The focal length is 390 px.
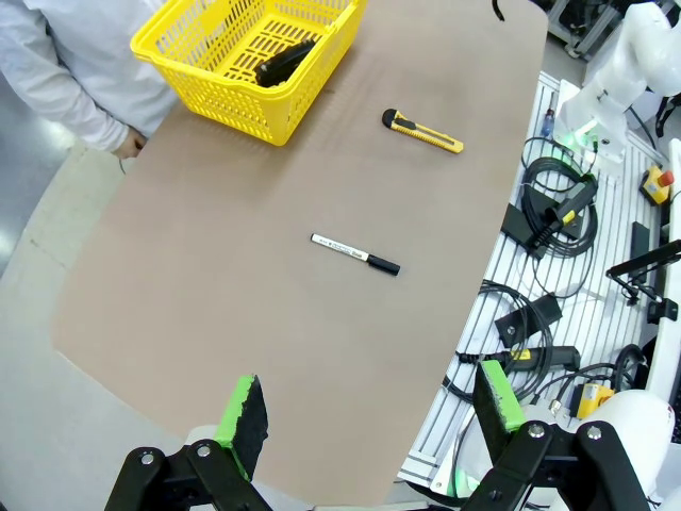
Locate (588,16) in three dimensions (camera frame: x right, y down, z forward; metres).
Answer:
(1.532, -1.495, 1.658)

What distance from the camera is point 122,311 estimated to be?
1.699 ft

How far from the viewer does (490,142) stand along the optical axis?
0.628 m

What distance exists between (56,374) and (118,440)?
1.287 feet

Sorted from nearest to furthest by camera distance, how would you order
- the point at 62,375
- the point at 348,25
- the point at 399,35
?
the point at 348,25 < the point at 399,35 < the point at 62,375

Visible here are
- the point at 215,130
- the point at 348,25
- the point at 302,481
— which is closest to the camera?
the point at 302,481

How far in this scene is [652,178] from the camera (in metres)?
0.761

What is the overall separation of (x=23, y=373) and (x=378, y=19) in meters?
1.861

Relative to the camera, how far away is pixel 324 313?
1.771ft

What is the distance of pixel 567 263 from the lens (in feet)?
2.420

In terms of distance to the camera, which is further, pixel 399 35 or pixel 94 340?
pixel 399 35

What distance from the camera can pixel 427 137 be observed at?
60.9 cm

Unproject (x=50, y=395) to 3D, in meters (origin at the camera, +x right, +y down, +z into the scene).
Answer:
(-1.220, 0.571, 1.230)

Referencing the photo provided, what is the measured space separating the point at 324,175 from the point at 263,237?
13.6 centimetres

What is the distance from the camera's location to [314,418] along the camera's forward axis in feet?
1.655

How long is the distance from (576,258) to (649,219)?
32.7 cm

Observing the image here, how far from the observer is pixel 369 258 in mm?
555

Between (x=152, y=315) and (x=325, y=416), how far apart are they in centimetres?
29.0

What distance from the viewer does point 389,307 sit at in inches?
21.59

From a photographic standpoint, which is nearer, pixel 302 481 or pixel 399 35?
pixel 302 481

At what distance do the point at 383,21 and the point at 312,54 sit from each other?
37.3 centimetres

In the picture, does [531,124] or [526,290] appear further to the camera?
[531,124]

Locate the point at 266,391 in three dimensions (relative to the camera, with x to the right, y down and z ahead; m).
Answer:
(-0.101, 0.182, 0.509)
